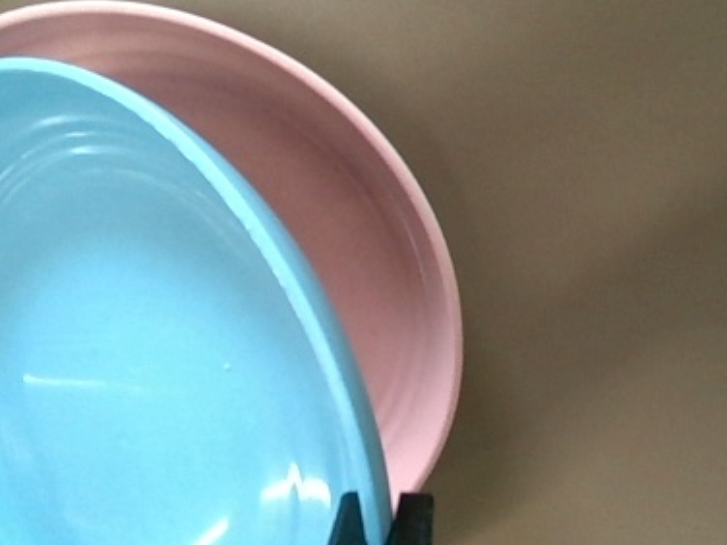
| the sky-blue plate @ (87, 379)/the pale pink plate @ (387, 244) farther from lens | pale pink plate |
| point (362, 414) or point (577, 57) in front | point (362, 414) |
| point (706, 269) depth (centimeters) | 24 |
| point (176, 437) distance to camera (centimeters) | 18 |
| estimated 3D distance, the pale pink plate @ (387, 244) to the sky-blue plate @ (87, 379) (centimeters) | 10 |
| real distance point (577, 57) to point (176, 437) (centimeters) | 16 |
